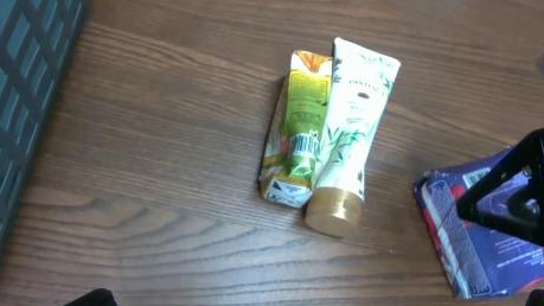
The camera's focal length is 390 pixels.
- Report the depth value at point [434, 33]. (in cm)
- about 46.3 cm
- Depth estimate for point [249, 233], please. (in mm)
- about 341 mm
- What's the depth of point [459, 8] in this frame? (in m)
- about 0.486 m
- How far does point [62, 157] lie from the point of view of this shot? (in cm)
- about 33.9 cm
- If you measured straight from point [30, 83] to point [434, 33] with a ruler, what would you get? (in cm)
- about 41.8 cm
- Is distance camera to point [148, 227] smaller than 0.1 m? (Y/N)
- N
